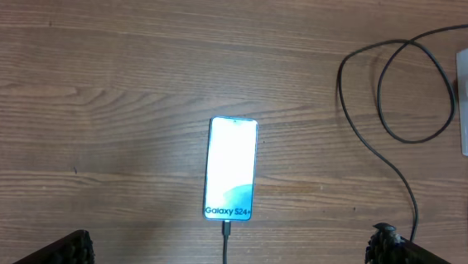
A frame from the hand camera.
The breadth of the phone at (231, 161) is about 0.075 meters.
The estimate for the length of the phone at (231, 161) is 0.157 meters.
